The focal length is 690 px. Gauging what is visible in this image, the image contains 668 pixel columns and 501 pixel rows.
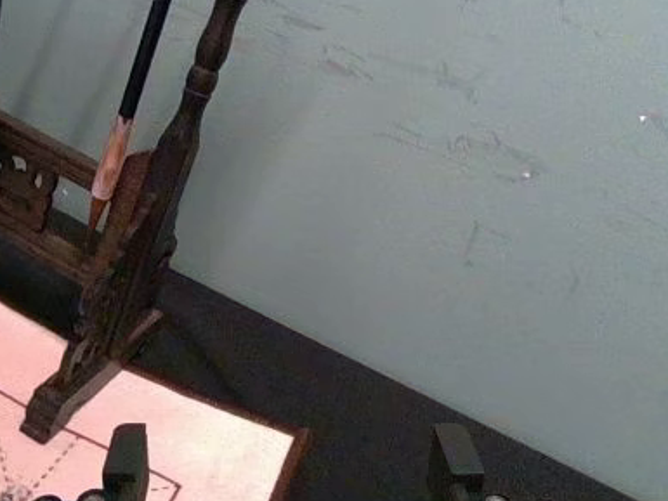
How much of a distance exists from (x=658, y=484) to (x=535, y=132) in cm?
22.6

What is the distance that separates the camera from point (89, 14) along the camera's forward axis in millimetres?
402

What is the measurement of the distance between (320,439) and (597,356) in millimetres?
170

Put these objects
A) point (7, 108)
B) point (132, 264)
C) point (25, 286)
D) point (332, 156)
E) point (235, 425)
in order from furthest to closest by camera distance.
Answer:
point (7, 108), point (332, 156), point (25, 286), point (235, 425), point (132, 264)

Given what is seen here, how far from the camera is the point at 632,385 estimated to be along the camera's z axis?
41.4cm

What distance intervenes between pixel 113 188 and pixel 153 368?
114mm

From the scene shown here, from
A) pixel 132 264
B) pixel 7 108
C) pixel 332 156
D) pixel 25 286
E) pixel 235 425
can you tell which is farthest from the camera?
pixel 7 108

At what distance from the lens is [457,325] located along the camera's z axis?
42.1 cm

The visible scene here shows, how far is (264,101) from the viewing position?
396 millimetres

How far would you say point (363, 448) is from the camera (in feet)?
1.204

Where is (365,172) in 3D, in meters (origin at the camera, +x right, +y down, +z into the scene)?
(0.017, -0.045, 0.399)

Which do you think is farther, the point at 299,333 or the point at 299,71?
the point at 299,333

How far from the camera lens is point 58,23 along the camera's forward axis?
1.335ft

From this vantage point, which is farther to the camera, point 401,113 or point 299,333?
point 299,333

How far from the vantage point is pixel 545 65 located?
36.5 centimetres

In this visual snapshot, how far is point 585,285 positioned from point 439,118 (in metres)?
0.124

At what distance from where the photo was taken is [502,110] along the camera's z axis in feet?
1.235

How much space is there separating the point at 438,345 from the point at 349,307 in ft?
0.191

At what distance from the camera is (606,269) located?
0.395 meters

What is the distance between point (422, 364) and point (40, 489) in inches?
9.51

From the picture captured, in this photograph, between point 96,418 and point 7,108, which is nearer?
point 96,418

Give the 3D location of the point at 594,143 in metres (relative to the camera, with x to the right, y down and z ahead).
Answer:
(0.136, -0.057, 0.374)

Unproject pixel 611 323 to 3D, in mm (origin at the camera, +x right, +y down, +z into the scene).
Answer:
(155, 41, 404)
